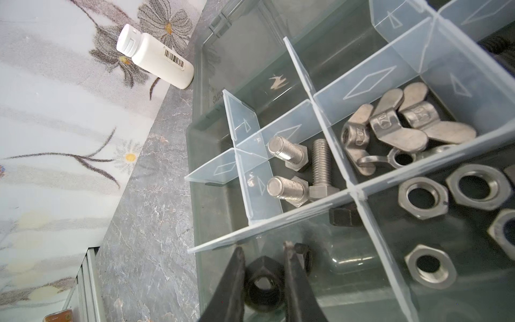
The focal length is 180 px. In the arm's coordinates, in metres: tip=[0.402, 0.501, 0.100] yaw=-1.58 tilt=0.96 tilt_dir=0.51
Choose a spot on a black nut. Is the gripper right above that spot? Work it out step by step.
Black nut: at (303, 249)
Spot straight below the gripper: (262, 258)
Gap right in the image: about -0.006 m, after correcting for the viewing angle (in raw pixels, the point is right of the landing spot)
Gap up in the image: about -0.004 m
Image right, in the arm's axes = (cos(yaw), sin(yaw)) = (cos(-1.58), sin(-1.58)) = (-0.009, -1.000)
Image up, in the arm's axes = (-sin(yaw), cos(yaw)) = (1.000, -0.009)
Move = gap right * image right + gap up * image up = -0.006 * (-0.009, -1.000) + (-0.004) * (1.000, -0.009) = (-0.004, 0.006) m
Target = tip + move = (0.402, 0.501) + (-0.004, 0.006) = (0.398, 0.507) m
Distance to move = sqrt((-0.004)^2 + 0.006^2) = 0.007 m
Lined up (within 0.02 m)? 0.007 < 0.02, so yes
